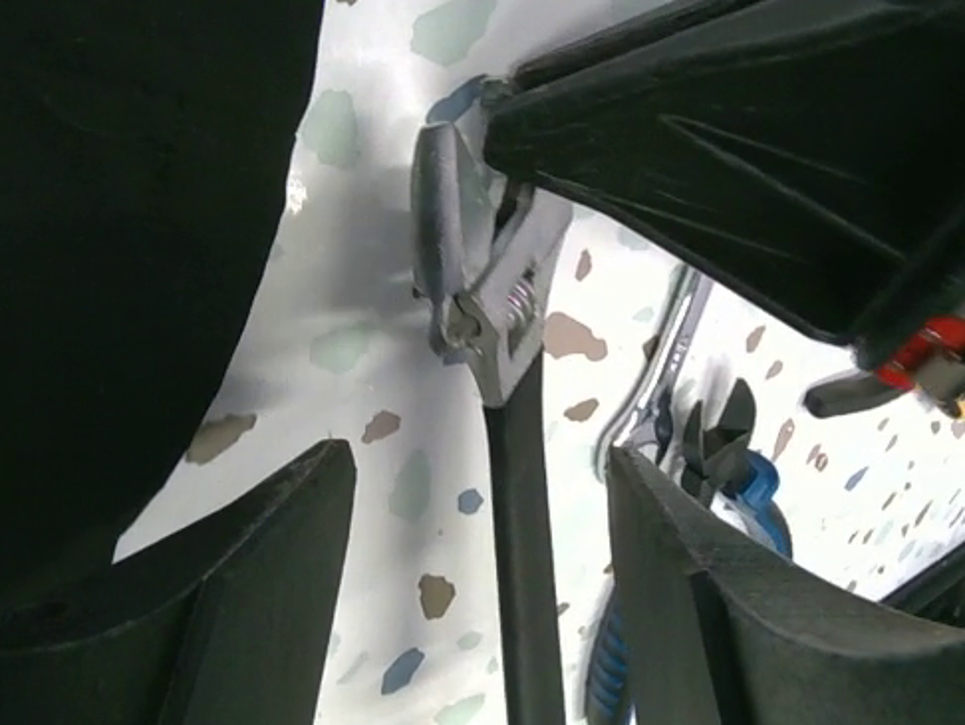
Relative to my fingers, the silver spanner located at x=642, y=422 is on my right.
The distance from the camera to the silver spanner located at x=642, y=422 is 24.2 cm.
